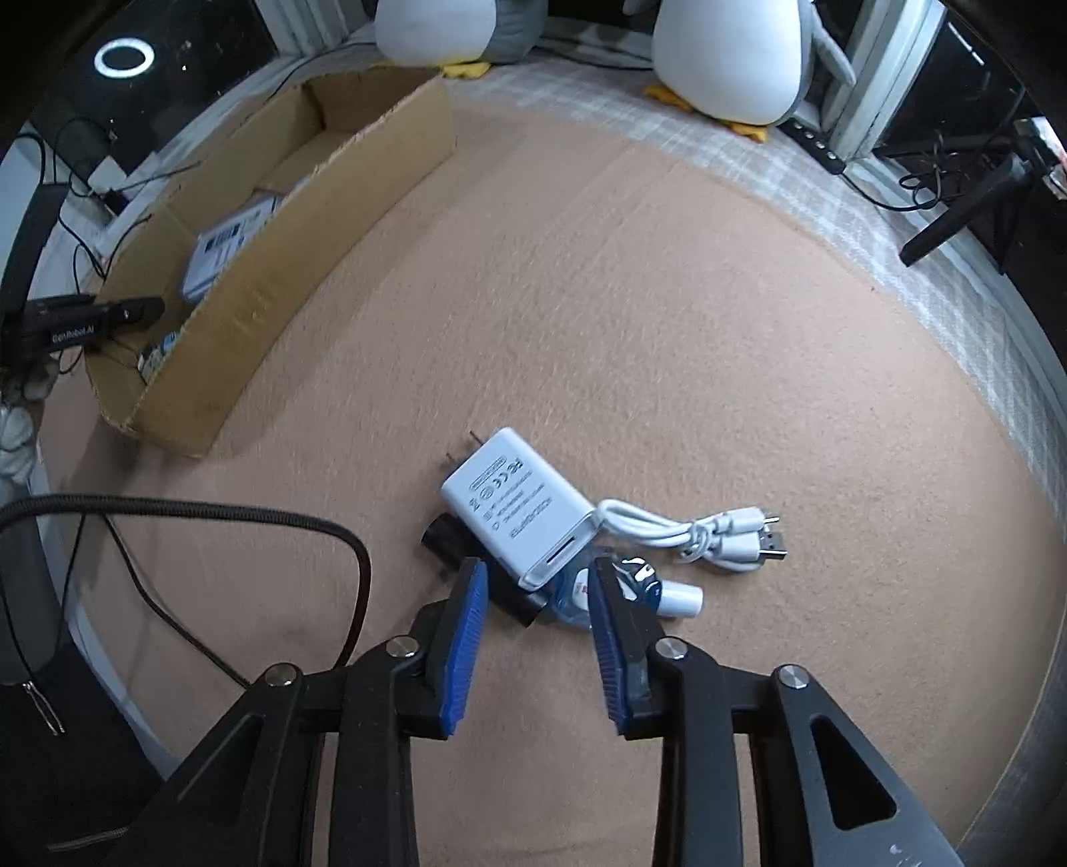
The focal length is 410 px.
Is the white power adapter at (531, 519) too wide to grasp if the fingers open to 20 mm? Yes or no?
yes

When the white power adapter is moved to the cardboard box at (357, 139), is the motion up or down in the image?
up

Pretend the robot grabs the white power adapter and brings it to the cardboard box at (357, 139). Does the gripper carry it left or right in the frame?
left

